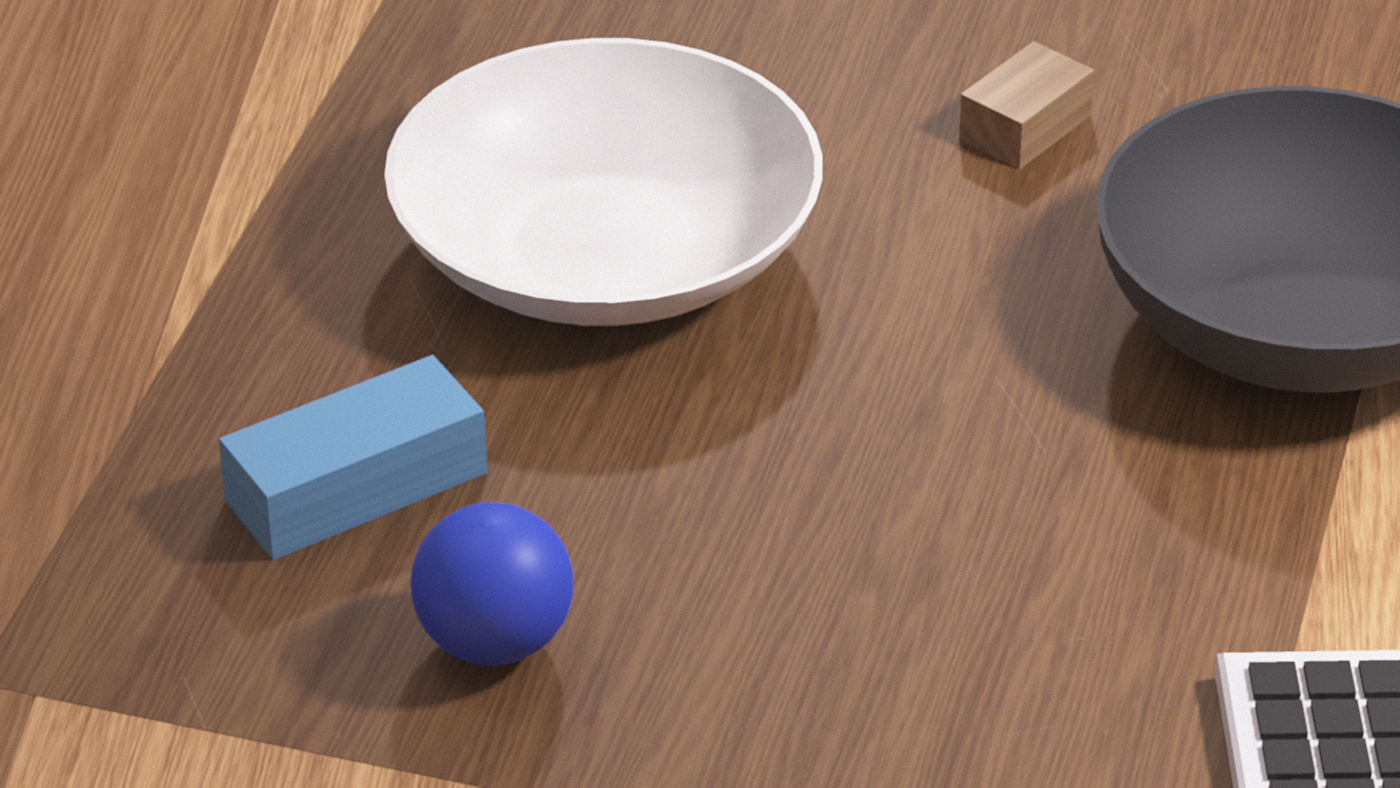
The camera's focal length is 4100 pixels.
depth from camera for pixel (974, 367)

1.56 m

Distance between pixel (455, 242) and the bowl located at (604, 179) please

0.08 m

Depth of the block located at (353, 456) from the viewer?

1.48 m

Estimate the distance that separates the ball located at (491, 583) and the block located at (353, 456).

0.10 m

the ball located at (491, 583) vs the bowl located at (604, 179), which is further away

the bowl

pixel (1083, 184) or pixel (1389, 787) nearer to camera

pixel (1389, 787)

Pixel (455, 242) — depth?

1.61 m

